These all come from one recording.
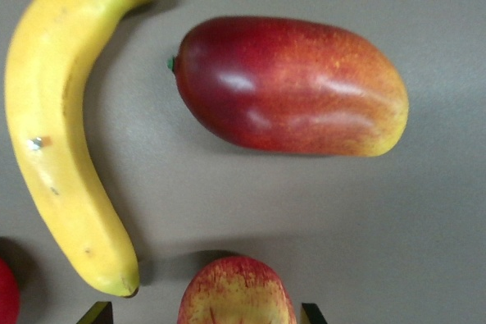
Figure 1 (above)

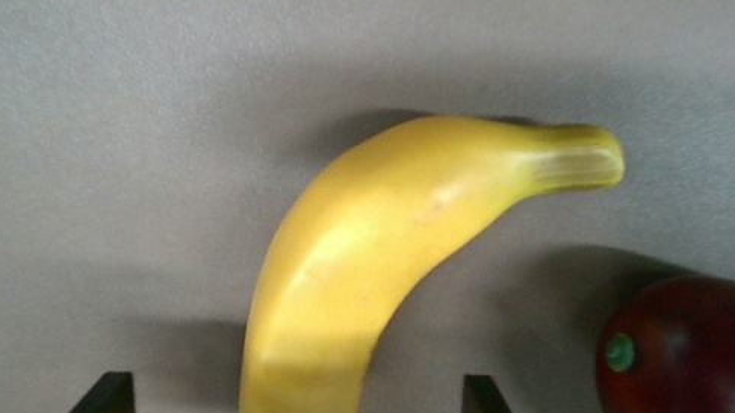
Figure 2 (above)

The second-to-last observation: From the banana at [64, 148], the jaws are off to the right as seen in the photo.
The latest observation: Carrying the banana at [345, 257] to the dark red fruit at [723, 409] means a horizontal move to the right in the frame.
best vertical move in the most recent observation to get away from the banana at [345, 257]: down
